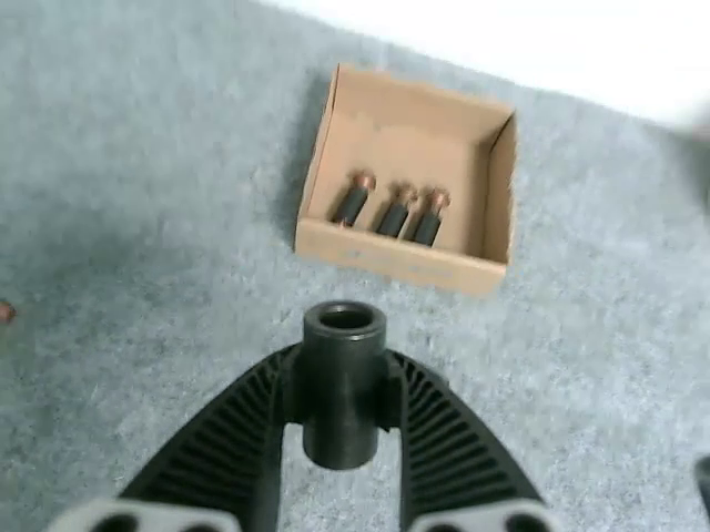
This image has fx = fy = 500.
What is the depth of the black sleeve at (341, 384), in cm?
11.1
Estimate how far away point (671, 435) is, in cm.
37.4
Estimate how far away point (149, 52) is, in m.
0.439
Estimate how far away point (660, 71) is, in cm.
45.5
